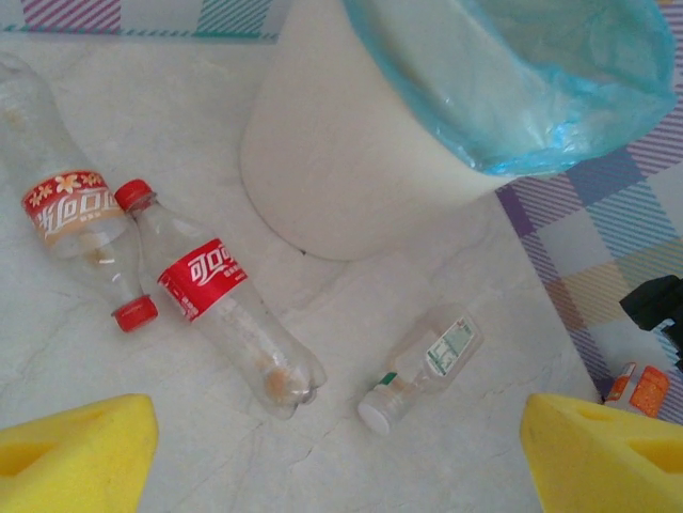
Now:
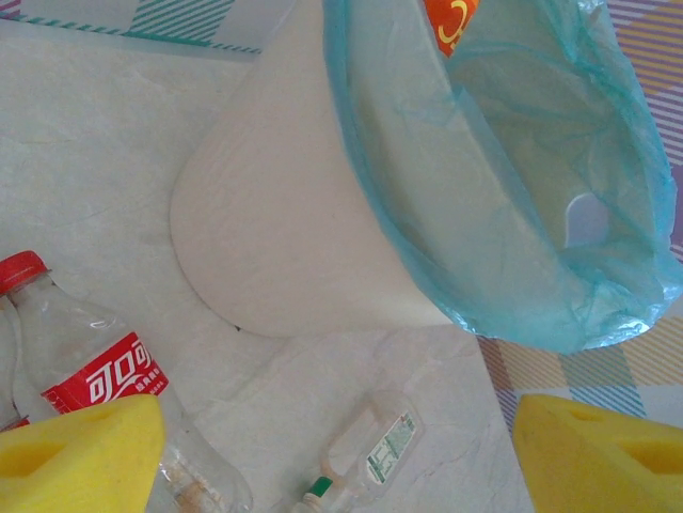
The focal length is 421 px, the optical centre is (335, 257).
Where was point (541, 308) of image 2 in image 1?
[513, 105]
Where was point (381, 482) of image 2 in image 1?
[442, 374]
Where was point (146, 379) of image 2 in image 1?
[231, 269]
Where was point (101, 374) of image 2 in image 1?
[198, 261]
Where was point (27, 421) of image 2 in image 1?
[150, 299]
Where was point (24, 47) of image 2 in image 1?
[125, 50]
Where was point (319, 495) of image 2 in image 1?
[386, 383]
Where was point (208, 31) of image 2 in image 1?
[256, 23]
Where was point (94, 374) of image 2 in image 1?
[193, 260]
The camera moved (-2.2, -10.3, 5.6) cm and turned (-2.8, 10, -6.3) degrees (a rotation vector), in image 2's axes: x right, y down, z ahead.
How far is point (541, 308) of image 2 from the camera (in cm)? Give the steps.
Same point in image 1: (513, 105)
Lens distortion: small
Without the rotation = (513, 105) rotated by (2.8, -10, 6.3) degrees = (450, 107)
Parallax in y = 107 − 308 = -201 px
Pixels from centre = 107 − 257 = -150 px
Depth = (focal length × move down − pixels from centre × move ahead) ÷ parallax = (421 × (-10.3) − (-150) × 5.6) ÷ (-201) = (-4336.3 − (-840)) ÷ (-201) = -3496.3 ÷ (-201) = 17.4 cm
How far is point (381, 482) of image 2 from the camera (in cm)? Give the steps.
Same point in image 1: (442, 374)
Lens distortion: small
Without the rotation = (442, 374) rotated by (2.8, -10, 6.3) degrees = (354, 356)
Parallax in y = 356 − 482 = -126 px
Pixels from centre = 356 − 257 = 99 px
Depth = (focal length × move down − pixels from centre × move ahead) ÷ parallax = (421 × (-10.3) − 99 × 5.6) ÷ (-126) = (-4336.3 − 554.4) ÷ (-126) = -4890.7 ÷ (-126) = 38.8 cm
